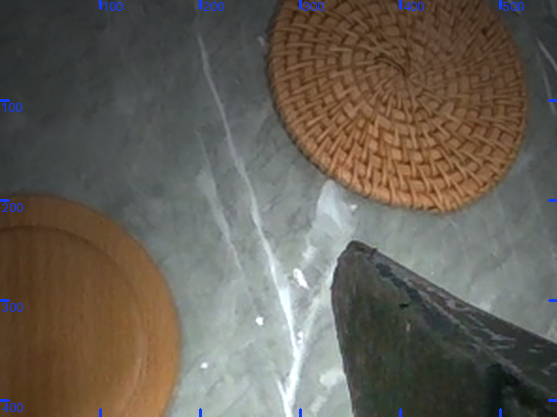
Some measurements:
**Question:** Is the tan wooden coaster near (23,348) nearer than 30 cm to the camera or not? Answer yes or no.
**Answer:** yes

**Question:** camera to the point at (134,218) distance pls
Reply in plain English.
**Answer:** Looks like 25.8 cm.

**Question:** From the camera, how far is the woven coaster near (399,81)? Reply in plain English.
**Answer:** About 29.9 cm from the camera.

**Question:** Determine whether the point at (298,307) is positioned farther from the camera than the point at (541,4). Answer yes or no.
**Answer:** no

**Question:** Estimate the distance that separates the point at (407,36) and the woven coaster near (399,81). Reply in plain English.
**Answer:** Around 1.8 cm.

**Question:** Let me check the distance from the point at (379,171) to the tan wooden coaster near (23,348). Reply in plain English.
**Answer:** Close to 13.3 cm.

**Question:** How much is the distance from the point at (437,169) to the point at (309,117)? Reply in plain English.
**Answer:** They're about 4.8 cm apart.

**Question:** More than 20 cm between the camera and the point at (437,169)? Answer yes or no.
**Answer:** yes

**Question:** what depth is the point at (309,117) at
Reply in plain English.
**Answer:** Around 28.4 cm.

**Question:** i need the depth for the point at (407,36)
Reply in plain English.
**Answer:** The point at (407,36) sits about 30.4 cm away.

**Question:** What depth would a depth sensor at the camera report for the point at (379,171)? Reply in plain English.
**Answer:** I'd say 28.8 cm.

